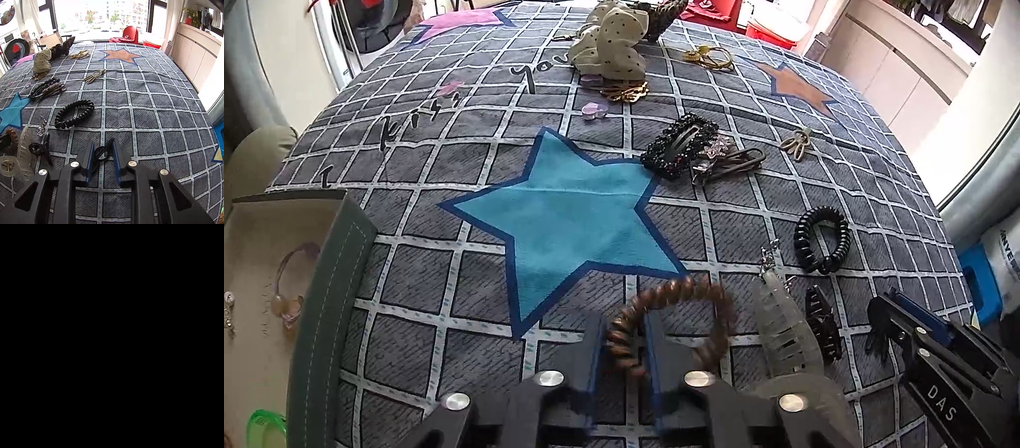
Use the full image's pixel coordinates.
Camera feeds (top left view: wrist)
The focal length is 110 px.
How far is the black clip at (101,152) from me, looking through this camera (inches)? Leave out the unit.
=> 4.7
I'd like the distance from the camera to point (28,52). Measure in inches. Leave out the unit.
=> 45.2
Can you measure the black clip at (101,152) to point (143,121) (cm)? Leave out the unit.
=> 7.6
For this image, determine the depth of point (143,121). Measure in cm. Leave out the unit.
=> 15.3
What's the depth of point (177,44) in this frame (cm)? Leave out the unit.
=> 130.6
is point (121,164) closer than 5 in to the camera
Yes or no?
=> Yes.
